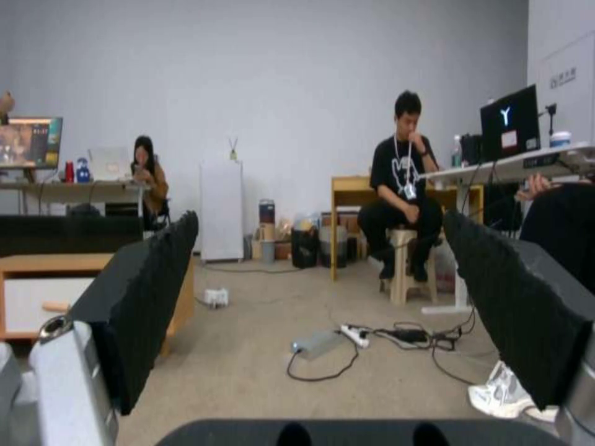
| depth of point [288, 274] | 3.25 m |
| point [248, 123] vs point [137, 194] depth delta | 1.49 m |
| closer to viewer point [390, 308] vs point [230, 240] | Point [390, 308] |
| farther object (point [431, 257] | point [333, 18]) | Point [333, 18] |
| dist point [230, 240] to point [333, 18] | 2.74 m |
